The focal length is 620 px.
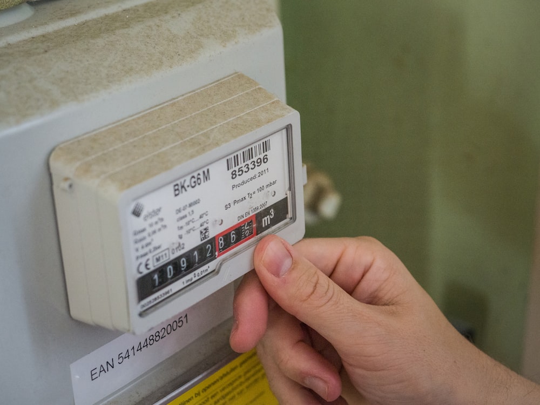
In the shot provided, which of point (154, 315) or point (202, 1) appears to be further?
point (202, 1)

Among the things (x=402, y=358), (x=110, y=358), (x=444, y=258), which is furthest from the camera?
(x=444, y=258)

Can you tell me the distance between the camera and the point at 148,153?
0.36 metres

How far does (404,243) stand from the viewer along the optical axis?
0.78 metres

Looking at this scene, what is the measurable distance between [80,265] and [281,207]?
15 cm

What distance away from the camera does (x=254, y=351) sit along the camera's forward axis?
0.57 metres

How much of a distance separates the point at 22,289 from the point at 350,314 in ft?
0.83

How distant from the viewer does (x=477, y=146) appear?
666 mm

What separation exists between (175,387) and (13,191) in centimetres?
22

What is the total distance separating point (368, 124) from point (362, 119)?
0.4 inches

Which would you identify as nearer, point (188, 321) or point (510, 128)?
point (188, 321)

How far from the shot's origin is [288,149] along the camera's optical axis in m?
0.43

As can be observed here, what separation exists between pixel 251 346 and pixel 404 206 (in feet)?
1.09

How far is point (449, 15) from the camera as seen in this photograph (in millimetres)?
629

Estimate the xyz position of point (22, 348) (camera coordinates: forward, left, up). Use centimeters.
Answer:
(39, 16, -9)

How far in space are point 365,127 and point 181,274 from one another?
43 centimetres

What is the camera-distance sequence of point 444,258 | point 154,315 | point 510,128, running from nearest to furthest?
point 154,315, point 510,128, point 444,258

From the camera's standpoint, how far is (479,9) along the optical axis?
61cm

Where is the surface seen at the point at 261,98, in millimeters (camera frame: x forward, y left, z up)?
(428, 6, 73)

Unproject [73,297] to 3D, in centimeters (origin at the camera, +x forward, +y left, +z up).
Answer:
(39, 13, -6)

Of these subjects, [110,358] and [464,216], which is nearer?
[110,358]

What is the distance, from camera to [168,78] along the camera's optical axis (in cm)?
42

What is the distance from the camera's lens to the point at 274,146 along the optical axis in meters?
0.42
